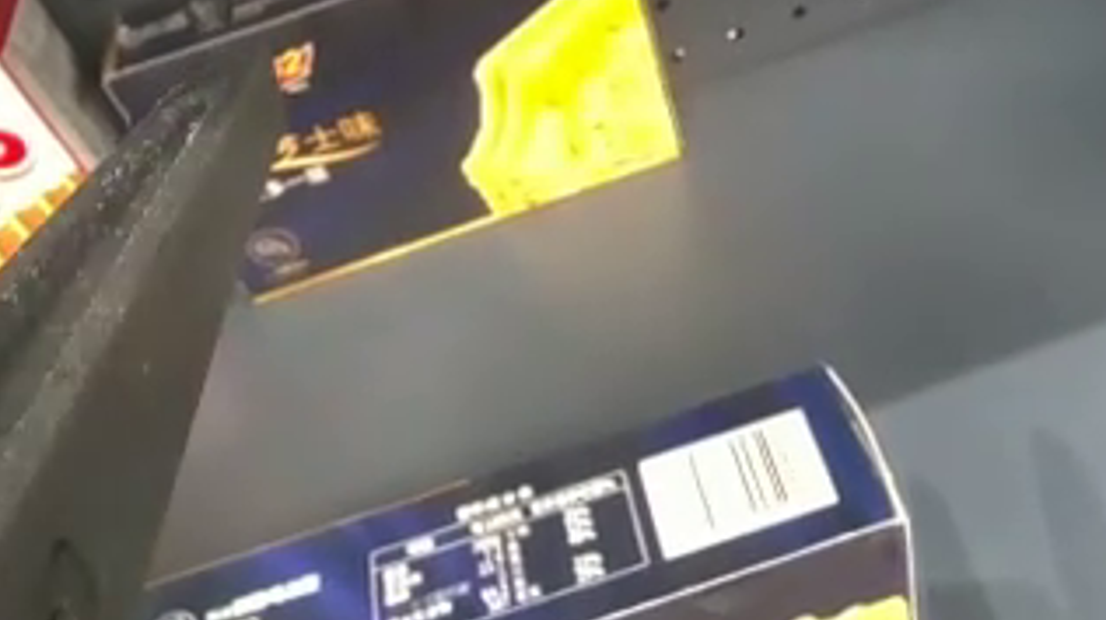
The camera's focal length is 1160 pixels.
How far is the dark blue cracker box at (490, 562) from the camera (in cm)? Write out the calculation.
True size ≈ 11.3 cm
Endpoints: (225, 562), (908, 562)
Size in the image = 908 − 225 = 683 px
Distance from the camera = focal length × true size / size in the image = 1160 × 11.3 / 683 = 19.2 cm
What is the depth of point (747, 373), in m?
0.33
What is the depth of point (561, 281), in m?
0.37
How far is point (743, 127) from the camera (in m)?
0.40
